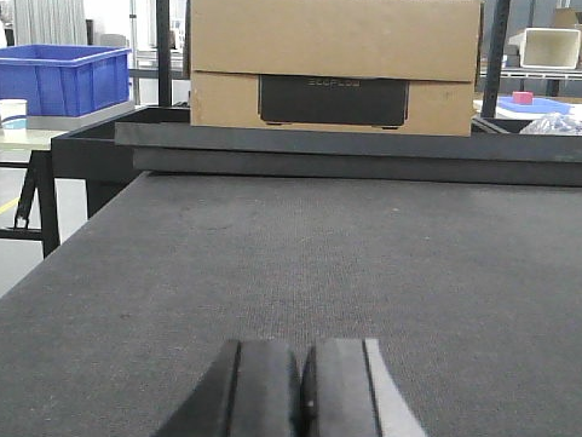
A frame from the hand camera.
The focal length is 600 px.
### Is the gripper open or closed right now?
The gripper looks closed, with its two fingers nearly touching.

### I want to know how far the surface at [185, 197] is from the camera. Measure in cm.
Depth: 83.9 centimetres.

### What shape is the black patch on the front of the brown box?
It is a wide rectangle.

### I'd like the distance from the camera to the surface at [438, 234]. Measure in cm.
Depth: 72.3 centimetres.

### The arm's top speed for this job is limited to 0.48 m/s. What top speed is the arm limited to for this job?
0.48 m/s

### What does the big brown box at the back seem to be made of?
Cardboard

